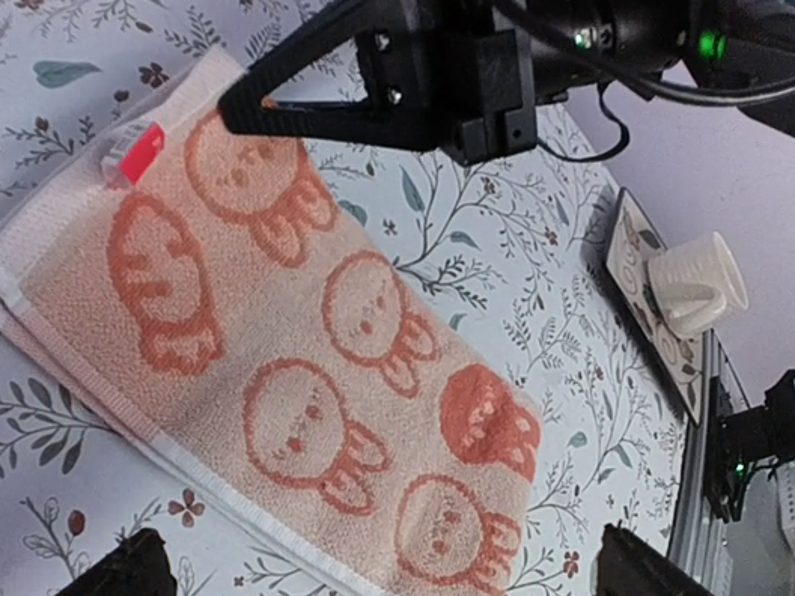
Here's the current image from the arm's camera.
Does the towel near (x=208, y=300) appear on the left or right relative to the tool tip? left
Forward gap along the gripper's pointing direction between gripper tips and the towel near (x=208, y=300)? 98 millimetres
